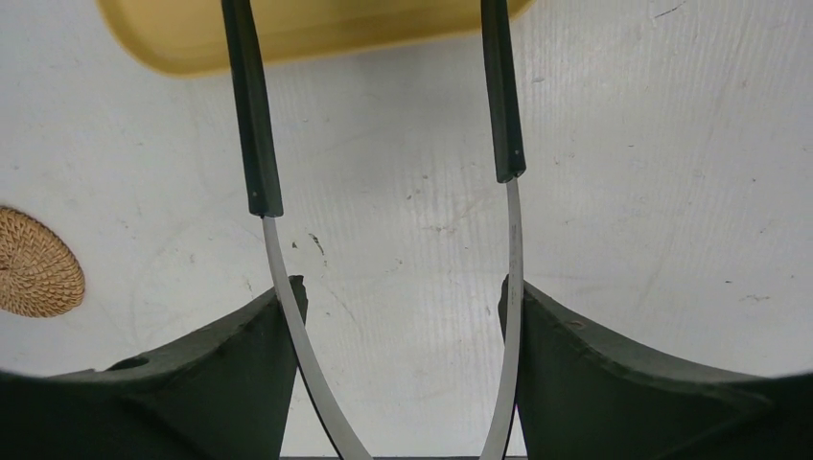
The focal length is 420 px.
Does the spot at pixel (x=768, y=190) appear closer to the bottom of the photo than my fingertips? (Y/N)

N.

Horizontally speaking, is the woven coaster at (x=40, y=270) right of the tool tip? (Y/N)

N

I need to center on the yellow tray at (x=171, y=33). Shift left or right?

Pretty sure it's left.

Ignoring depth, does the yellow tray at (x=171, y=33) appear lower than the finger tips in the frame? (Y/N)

N.

